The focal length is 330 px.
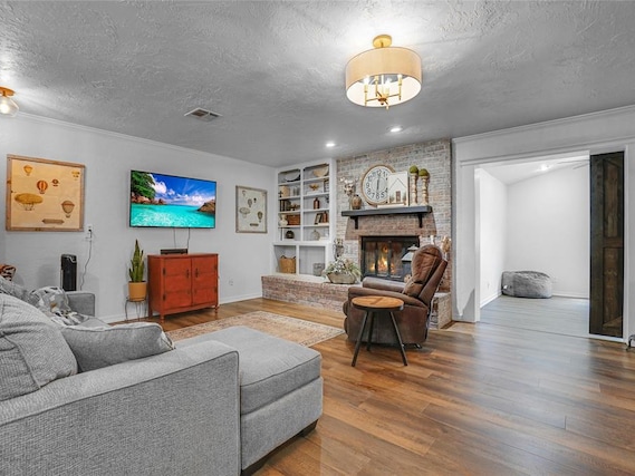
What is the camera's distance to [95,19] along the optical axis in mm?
1944

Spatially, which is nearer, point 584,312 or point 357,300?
point 357,300

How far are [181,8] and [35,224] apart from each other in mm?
3029

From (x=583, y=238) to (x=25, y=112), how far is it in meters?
8.45

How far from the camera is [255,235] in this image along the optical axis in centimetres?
589

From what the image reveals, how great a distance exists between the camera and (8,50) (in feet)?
7.34

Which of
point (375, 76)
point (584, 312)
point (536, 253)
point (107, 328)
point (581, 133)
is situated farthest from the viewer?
point (536, 253)

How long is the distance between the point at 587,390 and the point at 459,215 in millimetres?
2400

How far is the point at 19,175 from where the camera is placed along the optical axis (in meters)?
3.41

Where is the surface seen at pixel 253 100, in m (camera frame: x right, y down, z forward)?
(-0.60, -1.30, 3.11)

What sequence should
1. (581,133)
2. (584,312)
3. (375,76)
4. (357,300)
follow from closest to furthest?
(375,76), (357,300), (581,133), (584,312)

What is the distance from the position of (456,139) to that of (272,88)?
2647 mm

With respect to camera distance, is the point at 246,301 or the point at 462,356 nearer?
the point at 462,356

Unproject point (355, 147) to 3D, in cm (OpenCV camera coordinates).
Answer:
(55, -132, 481)

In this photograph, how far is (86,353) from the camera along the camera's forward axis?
1.14 metres

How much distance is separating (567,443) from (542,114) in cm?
311

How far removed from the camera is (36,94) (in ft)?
9.64

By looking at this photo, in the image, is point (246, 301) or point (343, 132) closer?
point (343, 132)

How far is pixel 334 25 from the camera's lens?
2000 mm

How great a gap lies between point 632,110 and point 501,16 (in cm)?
248

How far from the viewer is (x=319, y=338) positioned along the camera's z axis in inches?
137

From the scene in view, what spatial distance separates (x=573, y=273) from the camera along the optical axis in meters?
6.15

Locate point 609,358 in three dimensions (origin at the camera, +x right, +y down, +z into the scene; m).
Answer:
(2.62, 1.08, 2.98)
